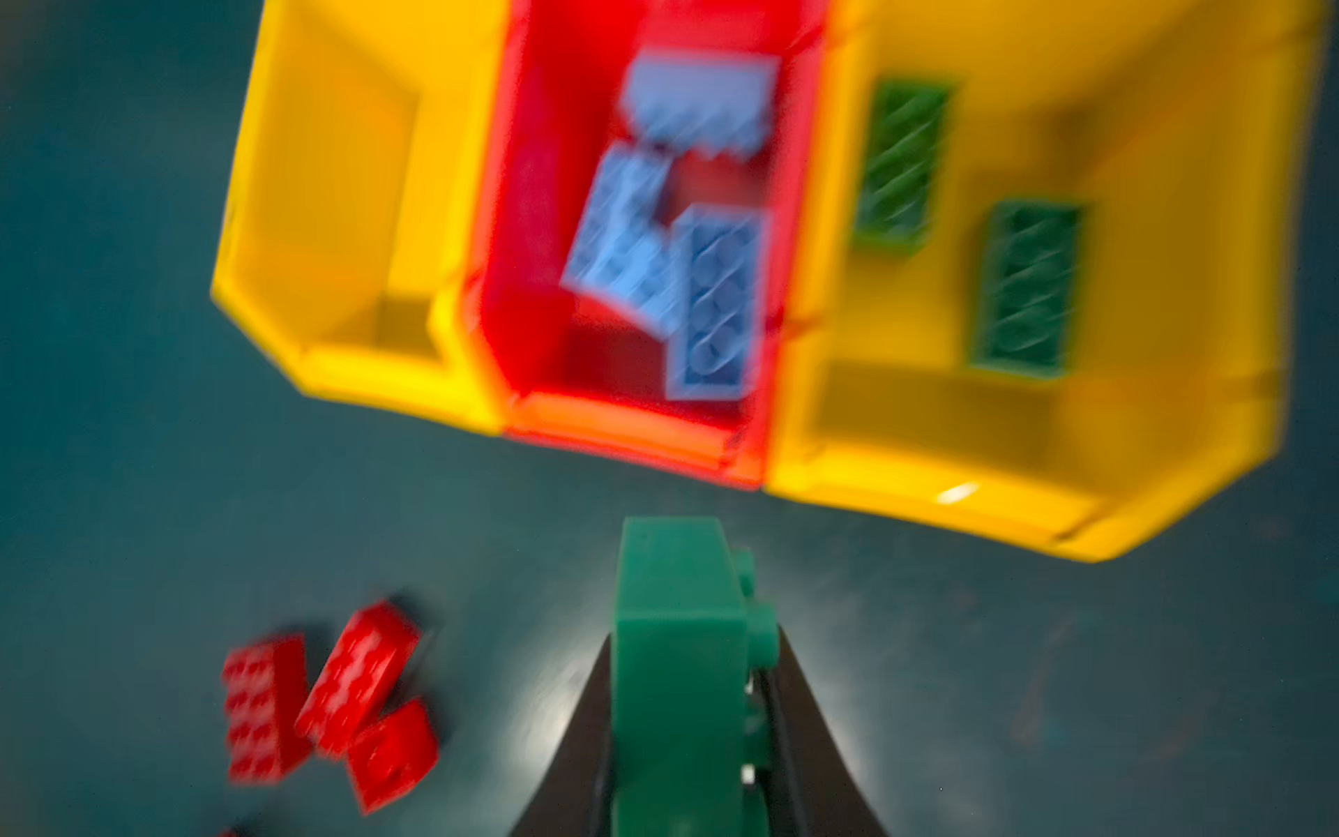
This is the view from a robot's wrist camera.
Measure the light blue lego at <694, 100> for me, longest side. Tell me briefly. Looks like 6.9 centimetres.
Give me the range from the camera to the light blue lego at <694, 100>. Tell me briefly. 20.5 centimetres or so.
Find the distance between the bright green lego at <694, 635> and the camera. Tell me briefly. 6.1 centimetres.
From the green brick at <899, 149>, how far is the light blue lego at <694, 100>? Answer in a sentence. It comes to 9.0 centimetres.
